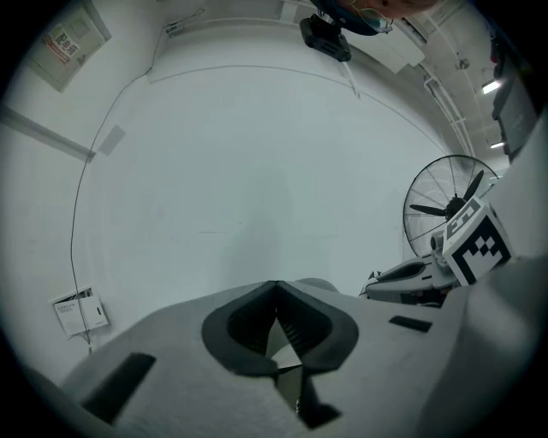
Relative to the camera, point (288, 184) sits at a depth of 59.8 cm.
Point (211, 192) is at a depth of 53.8 cm.
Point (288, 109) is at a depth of 61.9 cm.
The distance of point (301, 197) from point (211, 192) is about 41.9 cm.
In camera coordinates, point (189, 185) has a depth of 52.1 cm.
